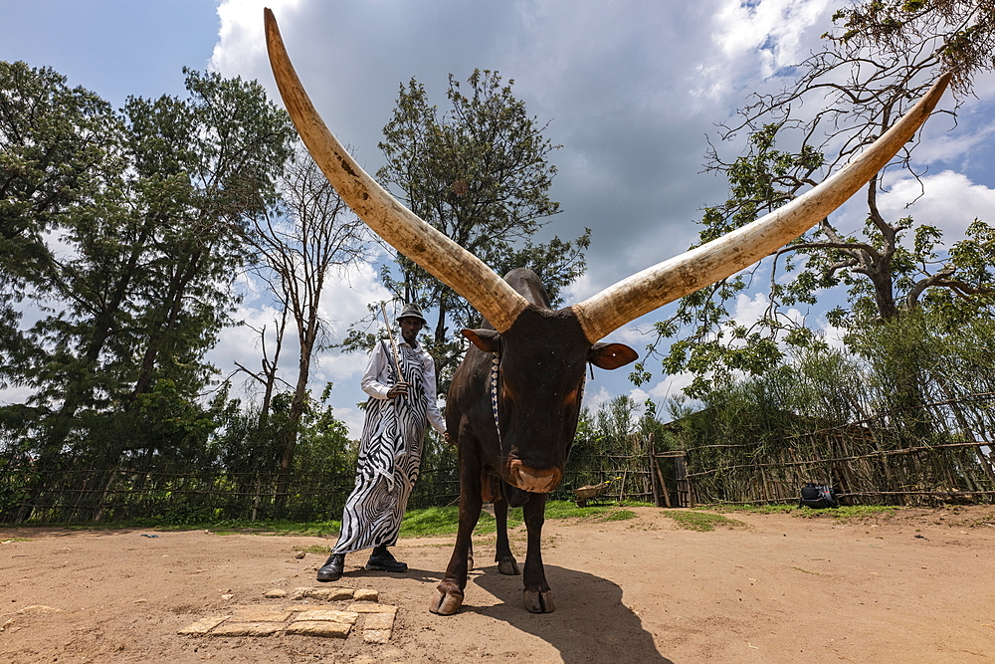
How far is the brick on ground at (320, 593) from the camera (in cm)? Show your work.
Endpoints: (292, 594), (353, 594)
Physical span: about 35.0 cm
Apparent span = 353 - 292 = 61 px
Focal length: about 480 px
Depth = focal length * physical span / apparent span = 480 * 35.0 / 61 = 275.4 cm
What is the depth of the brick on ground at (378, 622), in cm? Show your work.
Endpoints: (364, 621), (394, 621)
Physical span: about 15.2 cm
Apparent span = 394 - 364 = 30 px
Depth = focal length * physical span / apparent span = 480 * 15.2 / 30 = 243.2 cm
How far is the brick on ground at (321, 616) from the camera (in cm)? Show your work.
Endpoints: (298, 614), (357, 618)
Physical span: about 29.8 cm
Apparent span = sqrt((357 - 298)^2 + (618 - 614)^2) = 59 px
Depth = focal length * physical span / apparent span = 480 * 29.8 / 59 = 242.4 cm
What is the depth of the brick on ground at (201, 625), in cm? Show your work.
Endpoints: (177, 632), (231, 616)
Physical span: about 26.6 cm
Apparent span = sqrt((231 - 177)^2 + (632 - 616)^2) = 56 px
Depth = focal length * physical span / apparent span = 480 * 26.6 / 56 = 228.0 cm
